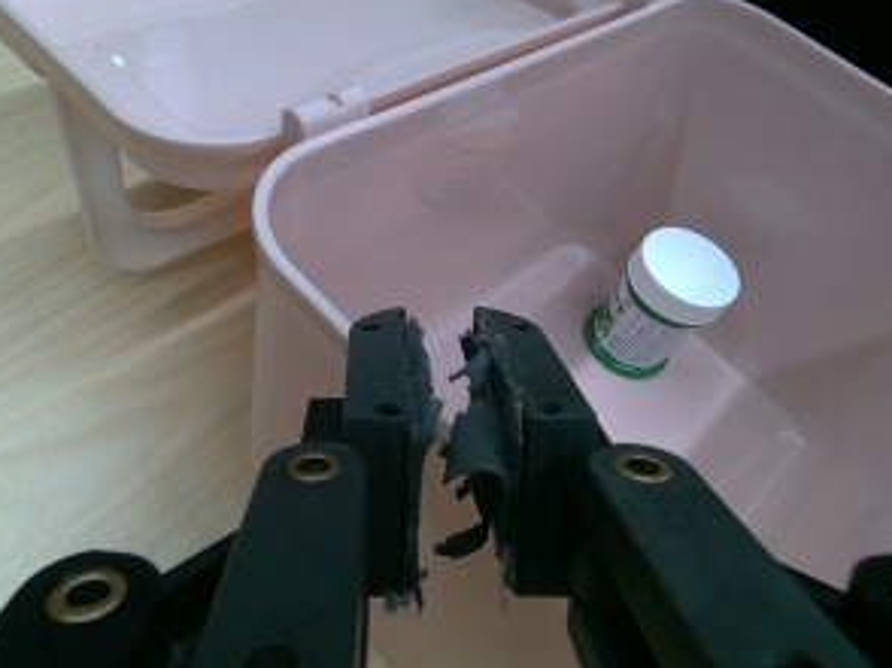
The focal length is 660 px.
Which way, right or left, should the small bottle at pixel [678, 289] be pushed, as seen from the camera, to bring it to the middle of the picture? Left
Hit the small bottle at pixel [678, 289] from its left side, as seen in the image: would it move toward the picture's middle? No
